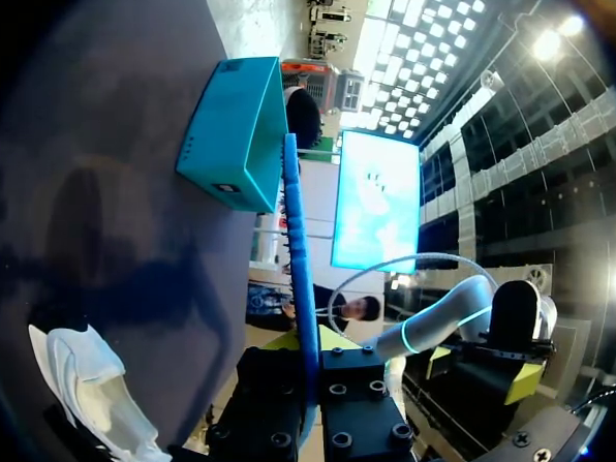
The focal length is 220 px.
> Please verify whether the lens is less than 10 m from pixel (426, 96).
yes
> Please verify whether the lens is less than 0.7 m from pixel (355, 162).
no
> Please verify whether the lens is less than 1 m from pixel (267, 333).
no
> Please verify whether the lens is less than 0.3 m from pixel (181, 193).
no
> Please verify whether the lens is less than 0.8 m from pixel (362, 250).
no
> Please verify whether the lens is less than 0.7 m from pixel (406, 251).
no
